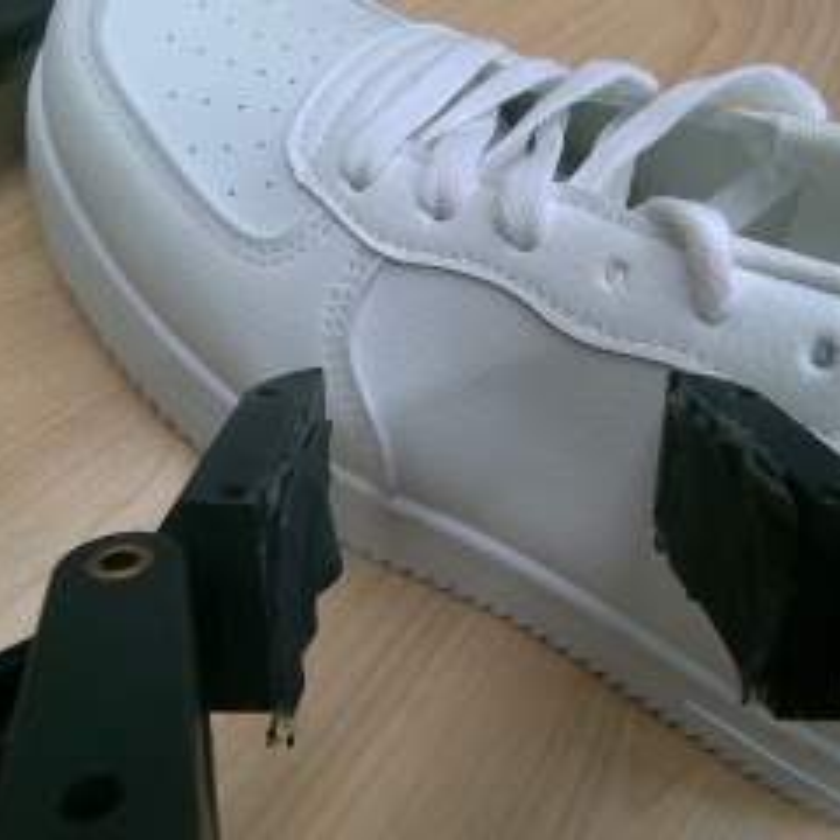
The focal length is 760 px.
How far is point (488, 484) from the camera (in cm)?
14.2
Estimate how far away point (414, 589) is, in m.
0.174
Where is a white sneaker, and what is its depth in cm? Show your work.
Location: (355, 197)
Edges: (462, 592), (765, 68)
Size in the image = sqrt((765 - 462)^2 + (592 - 68)^2) = 605 px
Real size: about 11.6 cm
Distance from the camera = focal length * real size / size in the image = 760 * 11.6 / 605 = 14.6 cm
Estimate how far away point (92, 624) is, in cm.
6.3
